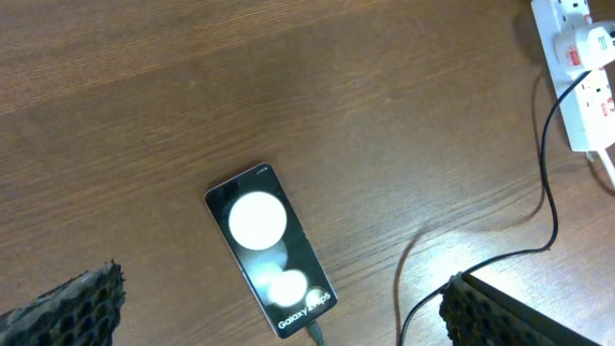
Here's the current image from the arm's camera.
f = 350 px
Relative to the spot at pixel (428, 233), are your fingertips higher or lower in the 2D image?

lower

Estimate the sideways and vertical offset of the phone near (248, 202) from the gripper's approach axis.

left by 1.6 inches, down by 4.2 inches

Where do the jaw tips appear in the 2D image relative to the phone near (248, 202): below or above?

below

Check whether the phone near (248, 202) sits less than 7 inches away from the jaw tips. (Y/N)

N

